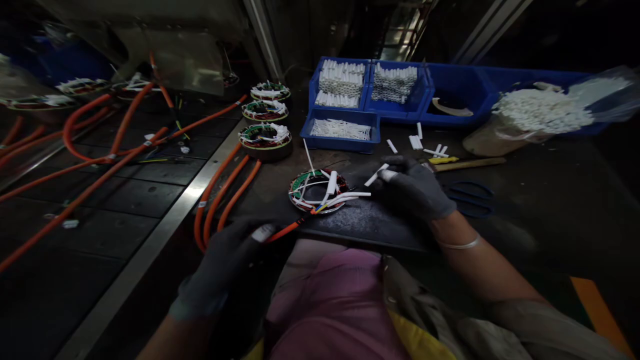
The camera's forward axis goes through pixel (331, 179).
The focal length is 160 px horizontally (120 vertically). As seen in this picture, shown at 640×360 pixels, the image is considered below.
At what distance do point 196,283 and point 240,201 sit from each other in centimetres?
19.0

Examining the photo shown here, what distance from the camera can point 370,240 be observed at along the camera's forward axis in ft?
1.06

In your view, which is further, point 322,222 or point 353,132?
point 353,132

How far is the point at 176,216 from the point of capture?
1.151 feet

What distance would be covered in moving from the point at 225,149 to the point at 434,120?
0.58m

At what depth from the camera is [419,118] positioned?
436mm

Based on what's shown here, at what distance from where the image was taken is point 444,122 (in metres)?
0.44

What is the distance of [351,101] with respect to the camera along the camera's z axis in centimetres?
46.7

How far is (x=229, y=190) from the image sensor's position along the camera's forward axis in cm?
37.5

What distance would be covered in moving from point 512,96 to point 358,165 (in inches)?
13.78

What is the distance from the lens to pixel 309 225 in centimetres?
33.7

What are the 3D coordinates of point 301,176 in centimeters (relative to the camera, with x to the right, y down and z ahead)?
(-6.1, -0.7, 31.4)

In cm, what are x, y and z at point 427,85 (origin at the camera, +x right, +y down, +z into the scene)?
(24.9, -32.6, 41.1)

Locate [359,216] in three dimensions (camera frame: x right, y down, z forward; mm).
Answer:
(59, 109, 345)

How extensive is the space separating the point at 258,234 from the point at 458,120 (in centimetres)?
59.9

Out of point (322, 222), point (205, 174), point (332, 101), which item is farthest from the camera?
point (332, 101)

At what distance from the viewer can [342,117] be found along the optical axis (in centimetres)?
46.9

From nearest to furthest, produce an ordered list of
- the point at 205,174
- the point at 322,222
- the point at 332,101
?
the point at 322,222 < the point at 205,174 < the point at 332,101

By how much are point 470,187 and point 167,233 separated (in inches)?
27.04

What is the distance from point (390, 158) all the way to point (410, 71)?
1.438ft

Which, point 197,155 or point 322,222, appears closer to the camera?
point 322,222

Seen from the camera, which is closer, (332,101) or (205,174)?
(205,174)

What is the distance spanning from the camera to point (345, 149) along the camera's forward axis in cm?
41.7
